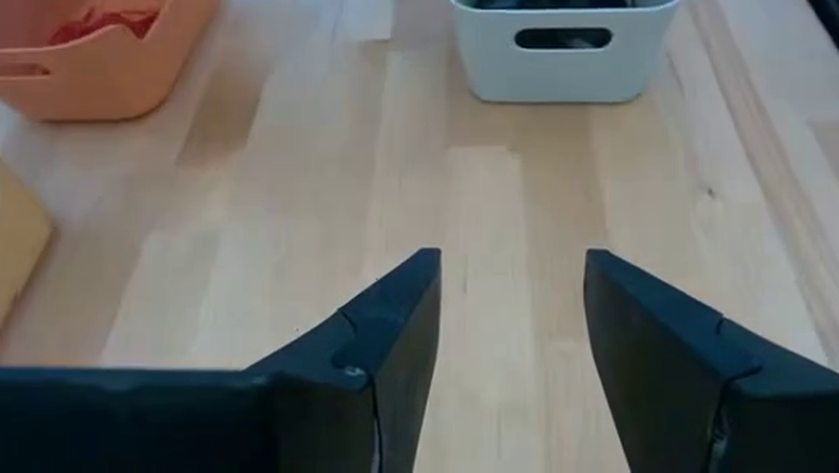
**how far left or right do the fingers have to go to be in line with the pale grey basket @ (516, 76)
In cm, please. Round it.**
3 centimeters right, approximately.

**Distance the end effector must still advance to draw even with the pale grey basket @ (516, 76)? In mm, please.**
I'd say 246 millimeters.

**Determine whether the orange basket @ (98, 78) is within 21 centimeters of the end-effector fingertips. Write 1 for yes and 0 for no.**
0

